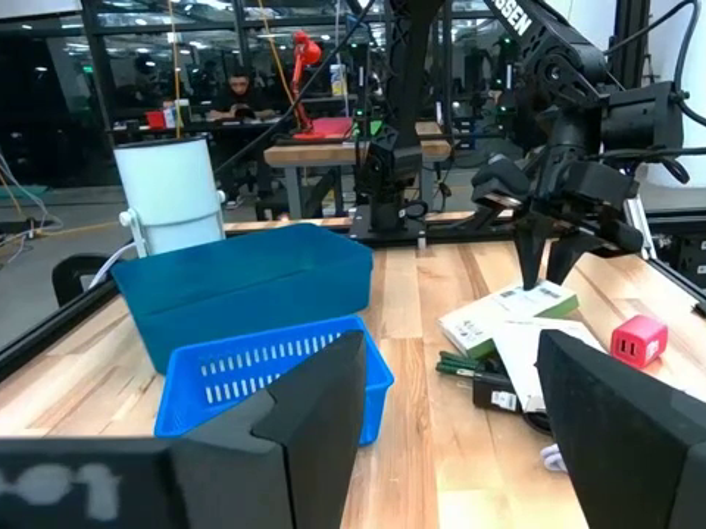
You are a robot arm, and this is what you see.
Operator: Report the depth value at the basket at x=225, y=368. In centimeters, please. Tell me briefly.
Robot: The depth is 39.2 cm.
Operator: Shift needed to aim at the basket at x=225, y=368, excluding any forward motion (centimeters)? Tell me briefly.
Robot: That's 16.6 cm left and 15.5 cm down.
